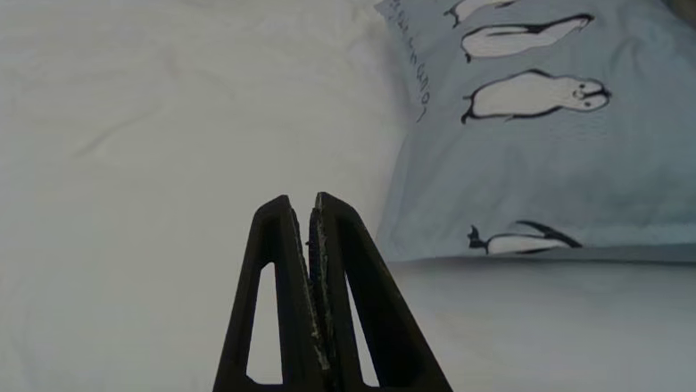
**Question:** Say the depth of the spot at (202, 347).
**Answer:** It's 0.440 metres away.

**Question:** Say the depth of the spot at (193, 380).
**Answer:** It's 0.420 metres away.

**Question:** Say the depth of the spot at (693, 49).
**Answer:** It's 0.569 metres away.

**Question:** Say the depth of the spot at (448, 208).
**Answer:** It's 0.478 metres away.

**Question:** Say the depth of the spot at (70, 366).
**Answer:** It's 0.419 metres away.

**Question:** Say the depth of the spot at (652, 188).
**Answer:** It's 0.487 metres away.

